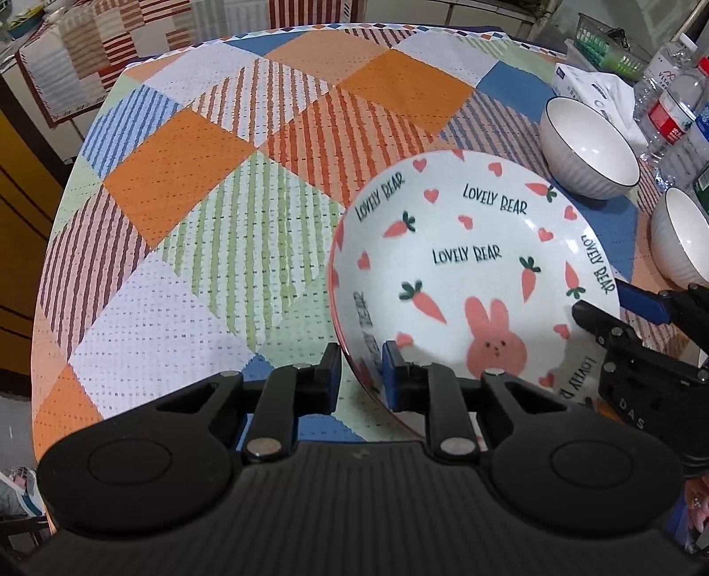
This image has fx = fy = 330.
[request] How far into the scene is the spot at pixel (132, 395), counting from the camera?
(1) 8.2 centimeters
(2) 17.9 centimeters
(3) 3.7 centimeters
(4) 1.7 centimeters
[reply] 2
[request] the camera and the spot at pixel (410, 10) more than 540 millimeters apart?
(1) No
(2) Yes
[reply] 2
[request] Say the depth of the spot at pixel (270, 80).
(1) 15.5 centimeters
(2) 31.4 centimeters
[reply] 2
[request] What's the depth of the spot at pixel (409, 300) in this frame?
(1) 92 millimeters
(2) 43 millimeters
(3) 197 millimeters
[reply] 3
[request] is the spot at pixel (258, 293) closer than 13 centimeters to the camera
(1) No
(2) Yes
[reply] 1
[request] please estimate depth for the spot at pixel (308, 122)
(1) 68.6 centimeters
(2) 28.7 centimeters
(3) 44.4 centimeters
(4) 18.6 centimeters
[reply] 2
